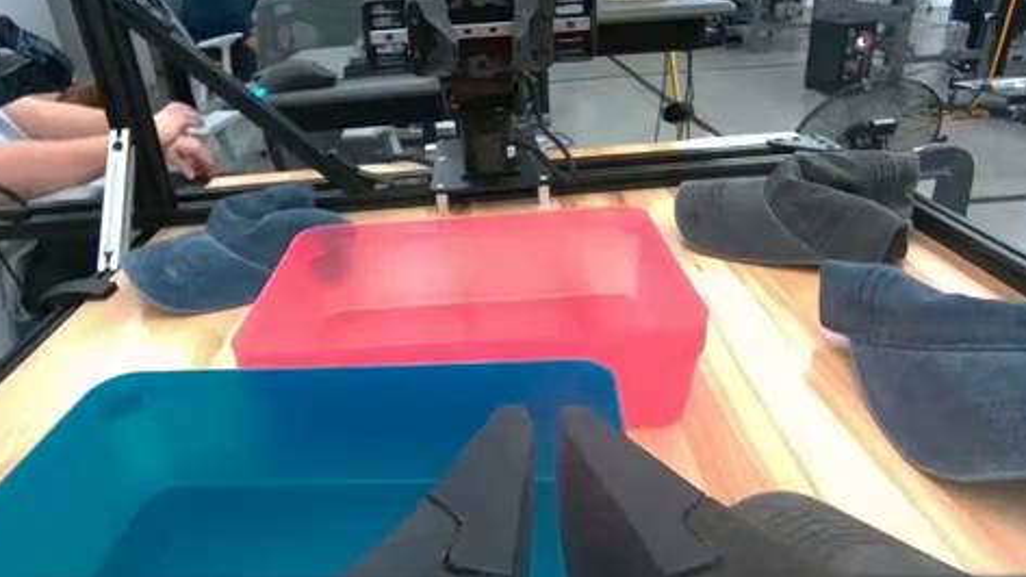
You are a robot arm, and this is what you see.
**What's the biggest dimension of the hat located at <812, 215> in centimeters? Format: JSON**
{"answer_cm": 19.2}

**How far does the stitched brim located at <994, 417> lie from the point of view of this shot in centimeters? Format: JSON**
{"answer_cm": 33.0}

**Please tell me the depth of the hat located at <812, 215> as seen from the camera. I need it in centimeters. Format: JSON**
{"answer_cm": 55.6}

